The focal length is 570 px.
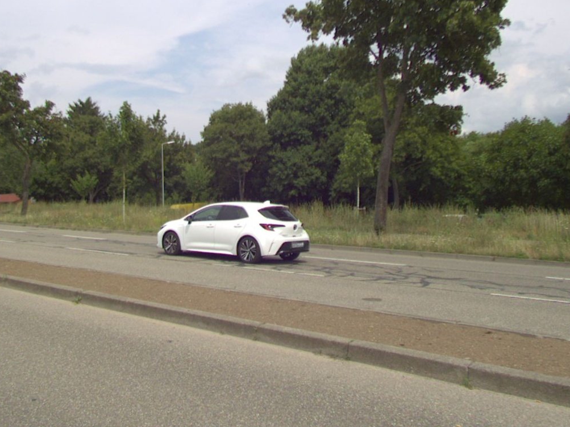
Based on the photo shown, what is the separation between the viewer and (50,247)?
53.2 ft

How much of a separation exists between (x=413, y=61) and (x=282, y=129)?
27713 millimetres

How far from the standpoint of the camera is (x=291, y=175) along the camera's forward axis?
45.2 meters

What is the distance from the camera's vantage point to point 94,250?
50.8ft

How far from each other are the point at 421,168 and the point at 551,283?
1245 inches

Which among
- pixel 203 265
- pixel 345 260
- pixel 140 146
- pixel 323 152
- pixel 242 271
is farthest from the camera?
pixel 323 152

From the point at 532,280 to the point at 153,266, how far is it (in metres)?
7.27

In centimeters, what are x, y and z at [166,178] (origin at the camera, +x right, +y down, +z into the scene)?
(-1258, -361, 5871)

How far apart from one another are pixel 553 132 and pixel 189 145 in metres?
31.5

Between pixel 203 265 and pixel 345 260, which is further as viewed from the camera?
pixel 345 260

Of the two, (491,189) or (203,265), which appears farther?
(491,189)

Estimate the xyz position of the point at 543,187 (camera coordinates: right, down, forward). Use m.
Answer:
(16.34, -1.66, 38.41)

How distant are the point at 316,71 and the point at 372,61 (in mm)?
26765

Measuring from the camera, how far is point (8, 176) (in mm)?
59602

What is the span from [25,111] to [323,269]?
26.6 m

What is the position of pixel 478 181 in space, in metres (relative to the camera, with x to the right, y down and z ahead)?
(13.54, -2.22, 41.80)

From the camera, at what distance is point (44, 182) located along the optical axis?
231 ft

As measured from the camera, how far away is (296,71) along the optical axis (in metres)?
50.3

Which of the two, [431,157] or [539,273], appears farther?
[431,157]

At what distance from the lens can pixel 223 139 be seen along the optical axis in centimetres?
4636

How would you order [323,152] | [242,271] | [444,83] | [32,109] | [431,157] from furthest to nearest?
[323,152] > [431,157] > [32,109] > [444,83] > [242,271]

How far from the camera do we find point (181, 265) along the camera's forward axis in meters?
12.0

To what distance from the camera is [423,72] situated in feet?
69.7
